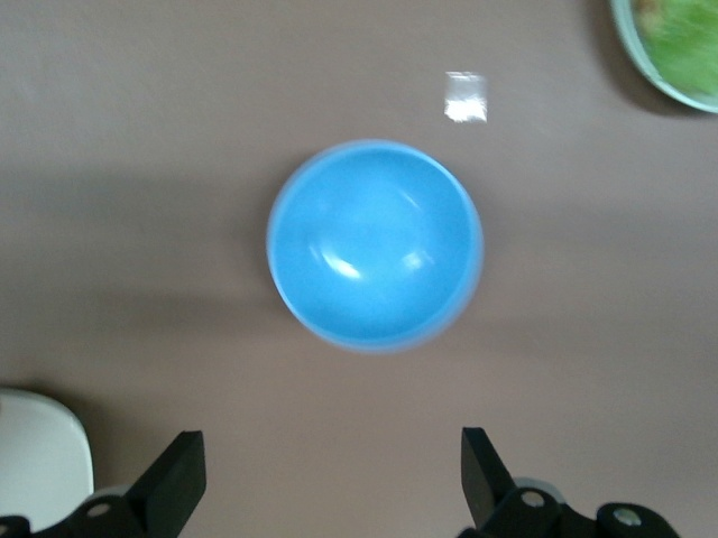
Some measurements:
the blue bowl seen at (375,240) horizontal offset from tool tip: Right: 19 millimeters
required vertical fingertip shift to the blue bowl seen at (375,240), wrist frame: Up: 73 millimeters
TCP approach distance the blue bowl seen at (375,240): 160 millimeters
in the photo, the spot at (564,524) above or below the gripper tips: Below
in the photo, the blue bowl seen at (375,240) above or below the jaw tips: Above
